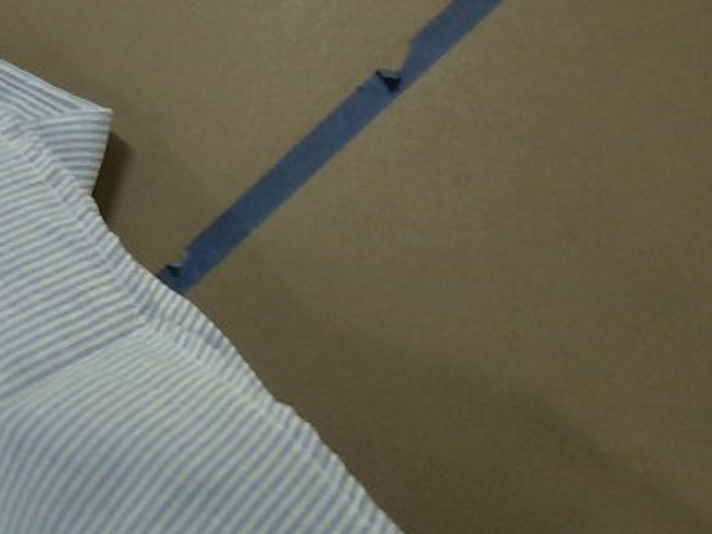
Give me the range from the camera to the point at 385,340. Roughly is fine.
The point at 385,340 appears at a camera distance of 19 cm.

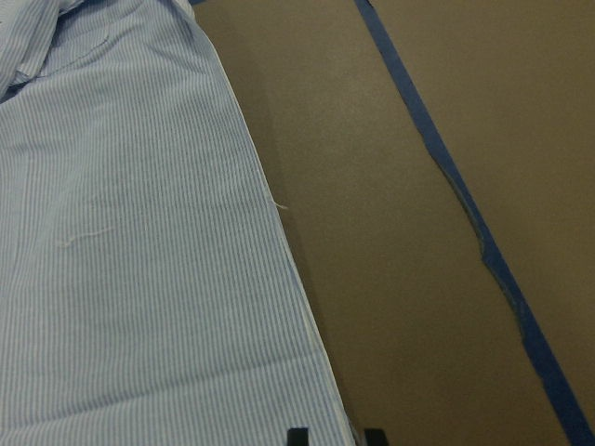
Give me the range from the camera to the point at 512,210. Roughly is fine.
The point at 512,210 appears at a camera distance of 21 cm.

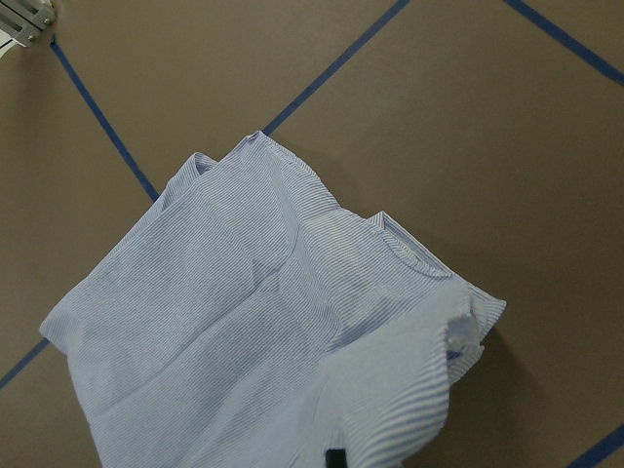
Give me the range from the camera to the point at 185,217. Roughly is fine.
The point at 185,217 appears at a camera distance of 47 cm.

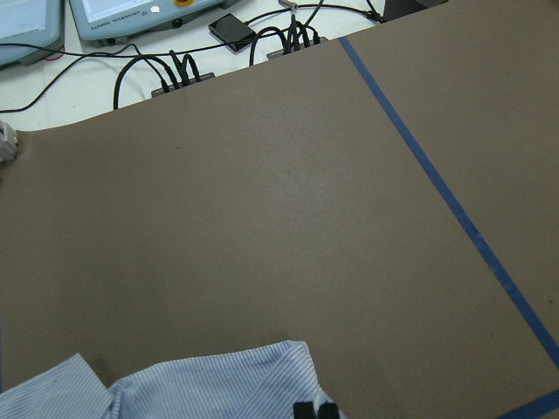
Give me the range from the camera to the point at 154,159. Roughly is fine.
The point at 154,159 appears at a camera distance of 40 cm.

